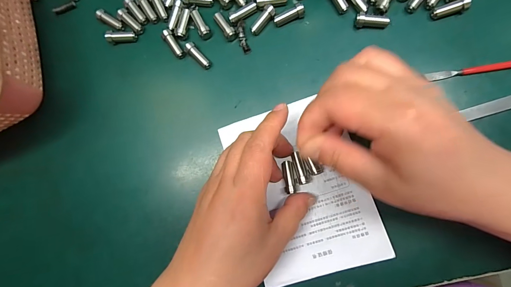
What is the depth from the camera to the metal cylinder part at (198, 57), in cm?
25.9
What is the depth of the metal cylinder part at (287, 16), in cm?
25.1
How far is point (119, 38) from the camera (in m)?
0.267
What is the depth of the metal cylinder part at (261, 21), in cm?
25.2
